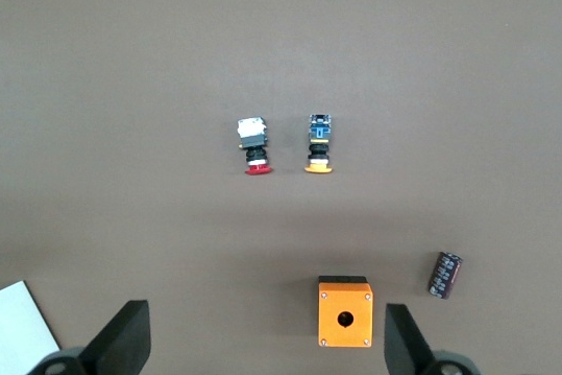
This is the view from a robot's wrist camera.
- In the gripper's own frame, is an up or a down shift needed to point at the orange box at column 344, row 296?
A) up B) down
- B
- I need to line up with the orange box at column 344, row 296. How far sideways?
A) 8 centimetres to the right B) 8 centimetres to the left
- A
